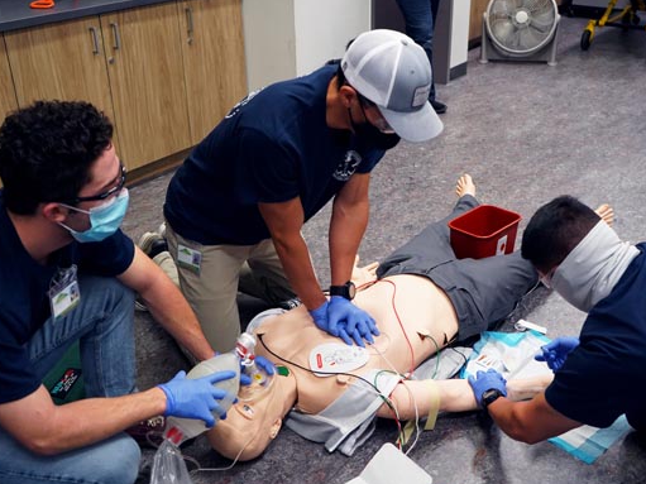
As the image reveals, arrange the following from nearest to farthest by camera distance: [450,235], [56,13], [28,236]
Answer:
[28,236] → [450,235] → [56,13]

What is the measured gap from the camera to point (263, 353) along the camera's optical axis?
1892 millimetres

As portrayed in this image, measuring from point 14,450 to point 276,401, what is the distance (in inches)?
23.7

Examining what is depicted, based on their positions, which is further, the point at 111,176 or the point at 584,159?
the point at 584,159

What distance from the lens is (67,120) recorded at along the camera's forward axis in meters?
1.31

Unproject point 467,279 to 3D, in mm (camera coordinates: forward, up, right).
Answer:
(2071, -111, 420)

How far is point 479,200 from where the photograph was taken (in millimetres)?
3068

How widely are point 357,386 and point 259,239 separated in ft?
1.78

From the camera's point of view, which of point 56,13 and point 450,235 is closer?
point 450,235

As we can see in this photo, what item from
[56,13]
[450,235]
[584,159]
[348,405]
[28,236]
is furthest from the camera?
[584,159]

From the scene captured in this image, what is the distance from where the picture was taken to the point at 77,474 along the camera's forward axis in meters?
1.47

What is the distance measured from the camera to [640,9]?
19.1ft

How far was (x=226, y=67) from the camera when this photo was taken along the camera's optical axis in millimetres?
3541

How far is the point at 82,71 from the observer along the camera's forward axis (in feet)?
9.58

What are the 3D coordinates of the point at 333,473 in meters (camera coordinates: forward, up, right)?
(1.76, -0.57, 0.03)

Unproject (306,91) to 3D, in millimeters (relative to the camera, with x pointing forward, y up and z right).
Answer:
(1742, 365, -39)

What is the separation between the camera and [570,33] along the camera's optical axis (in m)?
5.82

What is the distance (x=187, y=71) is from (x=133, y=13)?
386 millimetres

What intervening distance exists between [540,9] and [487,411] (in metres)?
3.61

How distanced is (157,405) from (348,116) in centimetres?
79

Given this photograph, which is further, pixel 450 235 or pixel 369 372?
pixel 450 235

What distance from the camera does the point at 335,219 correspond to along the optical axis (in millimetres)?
2078

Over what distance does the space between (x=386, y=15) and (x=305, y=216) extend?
269 centimetres
